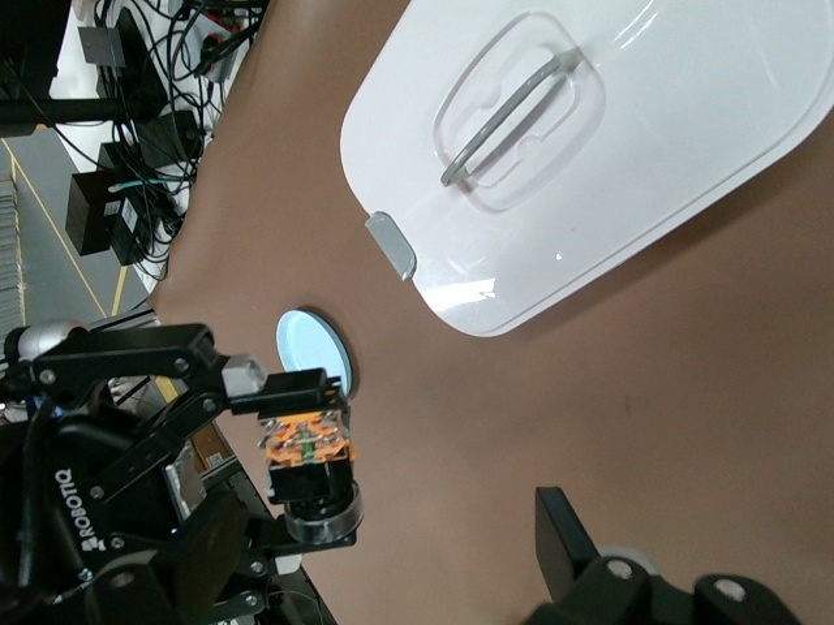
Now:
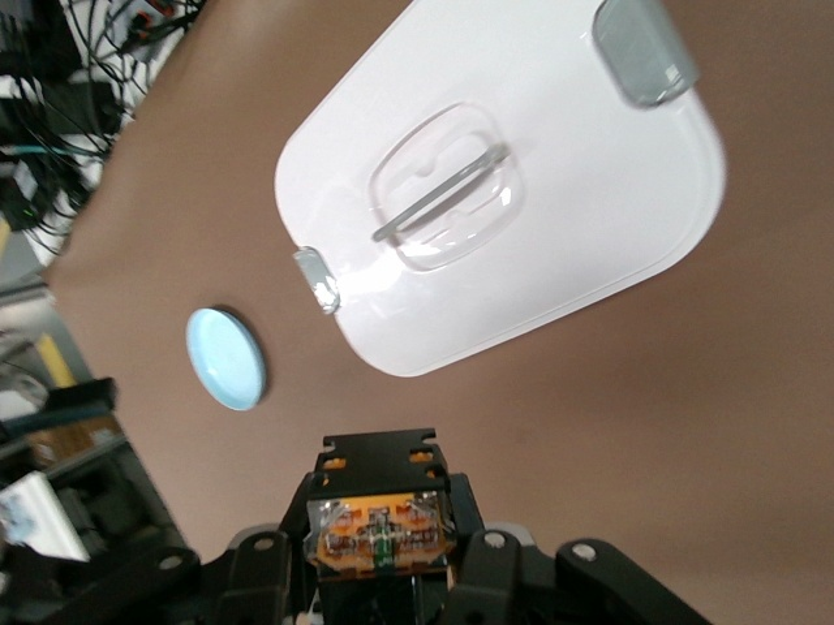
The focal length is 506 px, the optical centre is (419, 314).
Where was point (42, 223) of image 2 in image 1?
[146, 253]
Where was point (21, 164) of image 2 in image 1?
[125, 200]
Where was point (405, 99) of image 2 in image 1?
[462, 27]
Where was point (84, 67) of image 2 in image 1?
[168, 100]
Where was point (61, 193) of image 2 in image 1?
[159, 222]
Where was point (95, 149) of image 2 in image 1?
[183, 174]
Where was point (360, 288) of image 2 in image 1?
[434, 245]
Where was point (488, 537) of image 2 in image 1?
on the gripper
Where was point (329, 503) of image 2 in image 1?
moved
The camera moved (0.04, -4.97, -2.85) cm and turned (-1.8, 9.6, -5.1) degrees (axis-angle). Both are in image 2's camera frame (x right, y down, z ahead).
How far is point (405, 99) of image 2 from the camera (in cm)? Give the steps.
Match in image 1: (462, 27)
Lens distortion: small
Corrected for the turn = (462, 27) rotated by (1.8, -9.6, 5.1) degrees = (404, 8)
Disparity in y = 8 - 99 = -91 px
Pixels from centre = 8 - 314 = -306 px
Depth = (focal length * move down - pixels from centre * move ahead) / disparity = (506 * (-4.97) - (-306) * (-2.85)) / (-91) = (-2514.82 - 872.1) / (-91) = -3386.92 / (-91) = 37.2 cm
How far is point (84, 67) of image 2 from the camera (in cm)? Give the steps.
Match in image 1: (168, 100)
Lens distortion: small
Corrected for the turn = (168, 100) rotated by (1.8, -9.6, 5.1) degrees = (71, 29)
Disparity in y = 29 - 67 = -38 px
Pixels from centre = 29 - 314 = -285 px
Depth = (focal length * move down - pixels from centre * move ahead) / disparity = (506 * (-4.97) - (-285) * (-2.85)) / (-38) = (-2514.82 - 812.25) / (-38) = -3327.07 / (-38) = 87.6 cm
